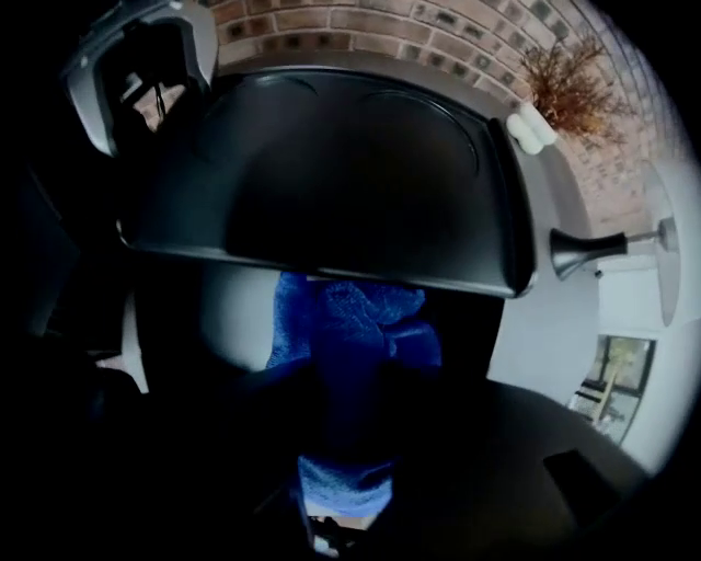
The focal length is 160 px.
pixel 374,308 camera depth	10 centimetres
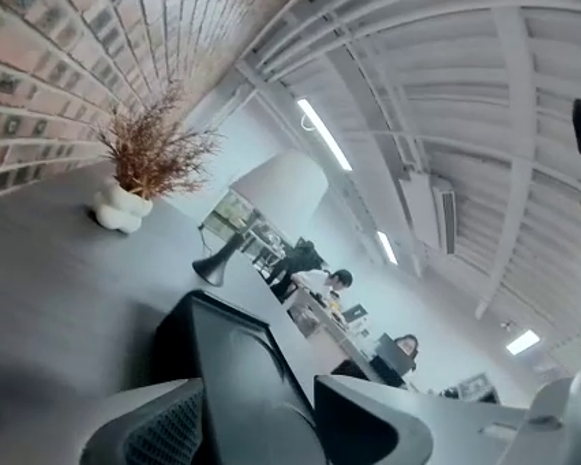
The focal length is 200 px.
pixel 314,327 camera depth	214 centimetres
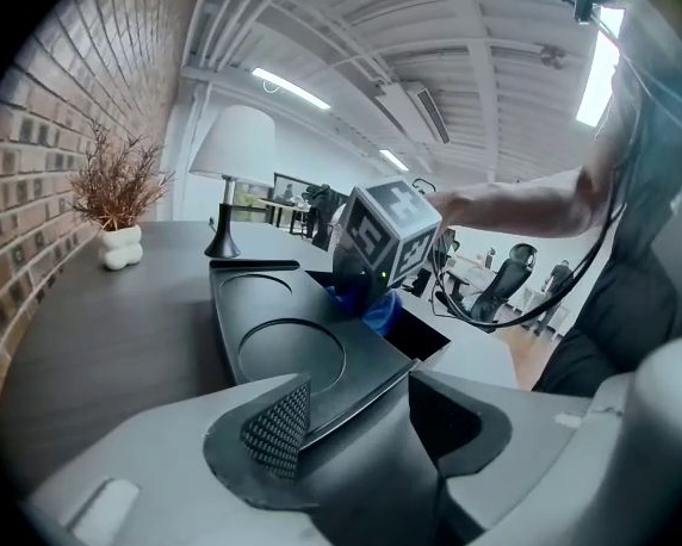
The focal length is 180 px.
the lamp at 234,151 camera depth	32 centimetres
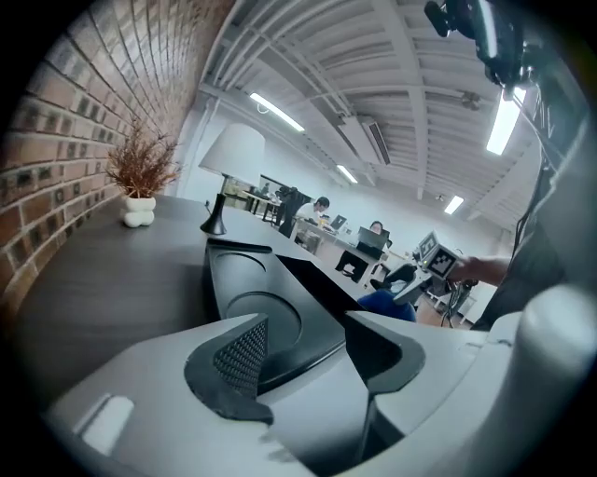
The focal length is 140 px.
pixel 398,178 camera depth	355 centimetres
